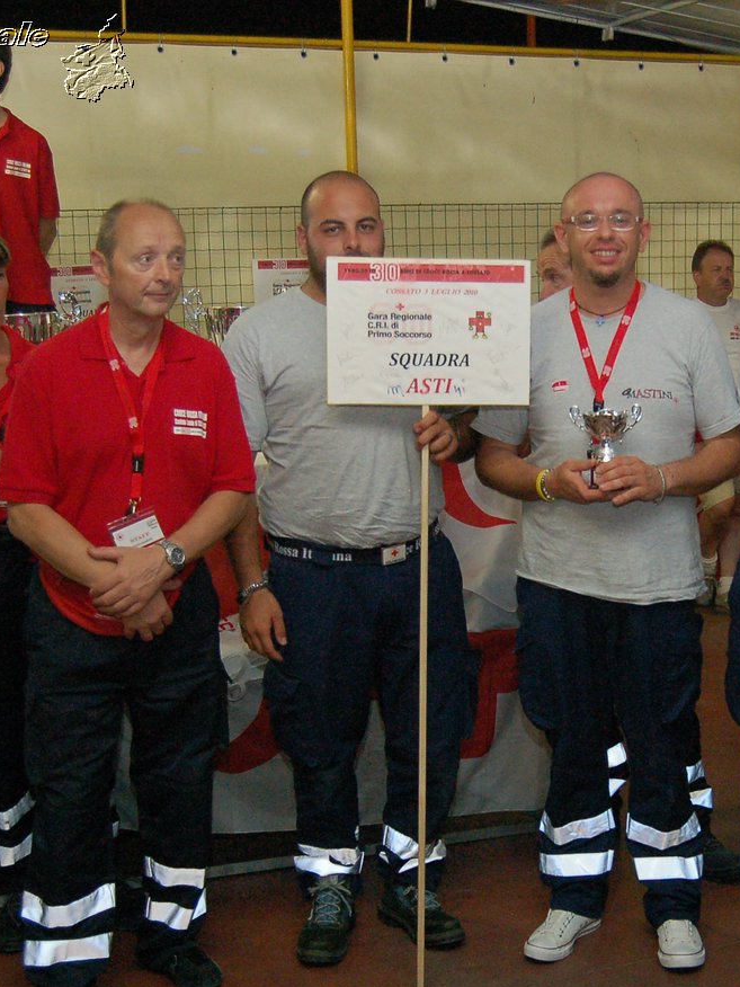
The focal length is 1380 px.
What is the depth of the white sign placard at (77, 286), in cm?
646.9
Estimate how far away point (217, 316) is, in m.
6.043
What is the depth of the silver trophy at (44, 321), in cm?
475.4
